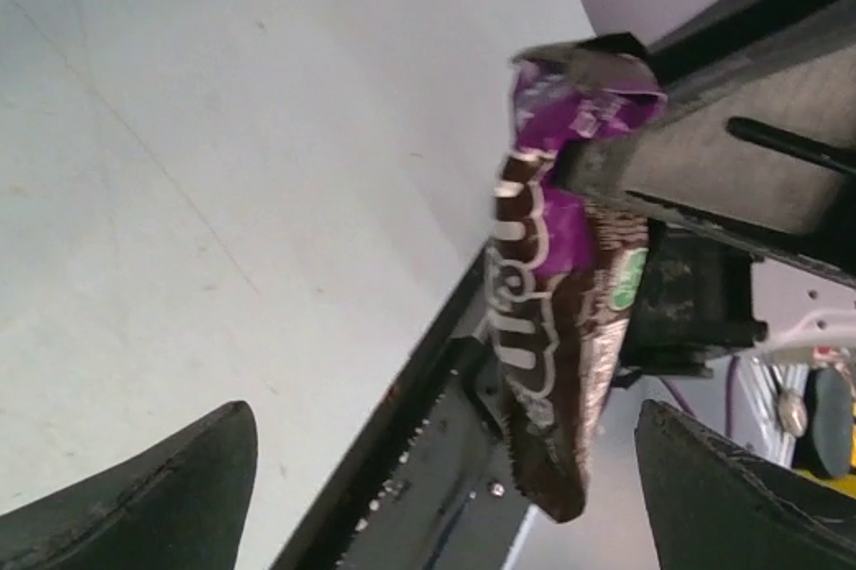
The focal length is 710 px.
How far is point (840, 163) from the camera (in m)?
0.156
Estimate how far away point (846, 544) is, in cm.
7.4
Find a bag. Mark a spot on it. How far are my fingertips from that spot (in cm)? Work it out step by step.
Where the fingertips would meet: at (444, 414), depth ≈ 14.9 cm
Bag: at (554, 327), depth ≈ 16.1 cm
Forward = object depth − fingertip depth = 16.1 − 14.9 = 1.2 cm
Right of the fingertips ≈ 2.5 cm
Down from the fingertips ≈ -1.8 cm
Straight-line distance = √(forward² + right² + down²) = √(1.2² + 2.5² + (-1.8)²) = 3.3 cm
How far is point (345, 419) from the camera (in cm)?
37.9
